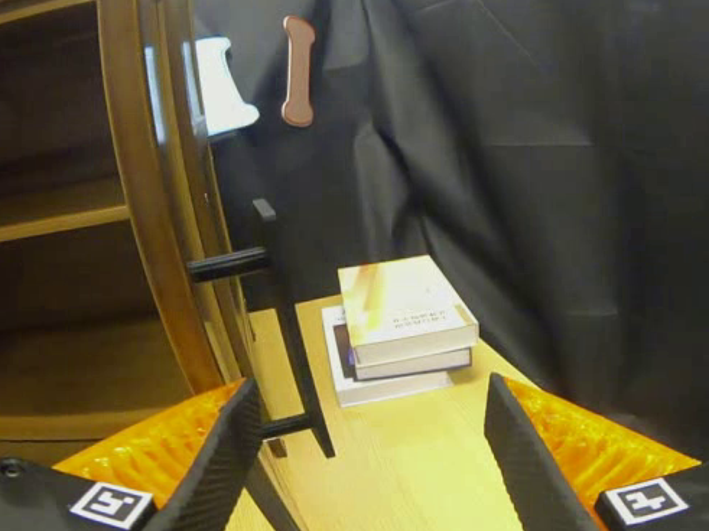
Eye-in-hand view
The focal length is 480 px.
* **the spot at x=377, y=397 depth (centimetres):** 60.6
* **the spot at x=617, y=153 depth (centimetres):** 63.8
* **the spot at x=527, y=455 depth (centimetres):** 10.3
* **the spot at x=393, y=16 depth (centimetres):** 104.4
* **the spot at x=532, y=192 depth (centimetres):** 82.4
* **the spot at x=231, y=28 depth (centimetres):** 86.8
